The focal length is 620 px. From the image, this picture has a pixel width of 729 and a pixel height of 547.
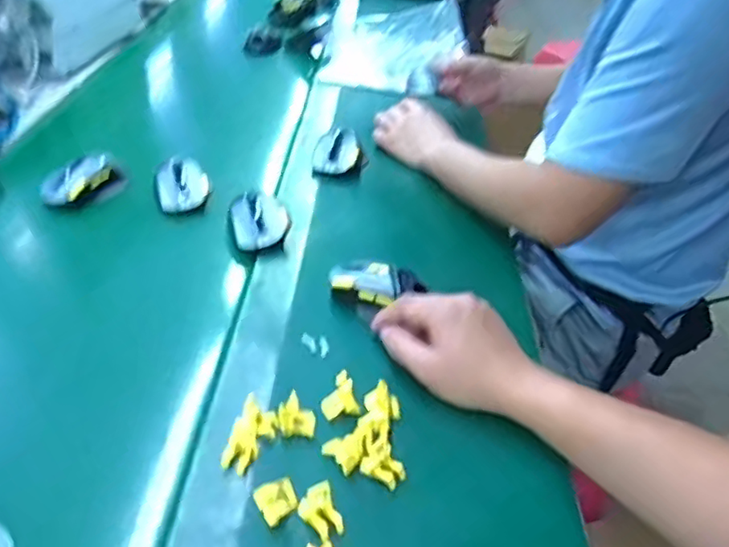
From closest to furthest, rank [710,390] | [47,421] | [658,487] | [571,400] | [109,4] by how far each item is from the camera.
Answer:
[658,487] → [571,400] → [47,421] → [109,4] → [710,390]

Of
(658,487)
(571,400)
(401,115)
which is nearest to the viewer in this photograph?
(658,487)

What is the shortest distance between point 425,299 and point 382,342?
5.8 centimetres

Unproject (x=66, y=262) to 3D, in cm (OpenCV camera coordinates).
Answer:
(-37.0, -1.3, 74.6)

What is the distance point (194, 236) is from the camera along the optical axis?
781mm

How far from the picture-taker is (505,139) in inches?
42.80

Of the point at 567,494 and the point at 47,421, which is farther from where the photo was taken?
the point at 47,421

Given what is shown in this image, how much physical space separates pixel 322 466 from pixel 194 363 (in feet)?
1.14

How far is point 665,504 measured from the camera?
1.445 feet

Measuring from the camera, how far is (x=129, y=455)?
0.72 meters

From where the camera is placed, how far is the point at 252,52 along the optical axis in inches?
49.01

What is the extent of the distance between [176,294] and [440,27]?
2.666ft

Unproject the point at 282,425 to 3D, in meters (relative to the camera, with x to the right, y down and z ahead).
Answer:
(-0.067, 0.123, 0.501)

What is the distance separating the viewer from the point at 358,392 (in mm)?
562

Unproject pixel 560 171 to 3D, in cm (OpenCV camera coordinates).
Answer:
(20.4, -10.6, 66.9)

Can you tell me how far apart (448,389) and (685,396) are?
1.25m

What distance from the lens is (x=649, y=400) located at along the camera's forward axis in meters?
1.55

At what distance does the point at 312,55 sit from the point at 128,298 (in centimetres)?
69.5

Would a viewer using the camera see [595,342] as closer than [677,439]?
No

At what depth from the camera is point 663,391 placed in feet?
5.12

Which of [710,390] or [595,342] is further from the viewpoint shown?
[710,390]

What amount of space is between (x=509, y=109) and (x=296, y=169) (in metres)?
0.41

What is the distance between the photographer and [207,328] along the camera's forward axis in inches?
30.75
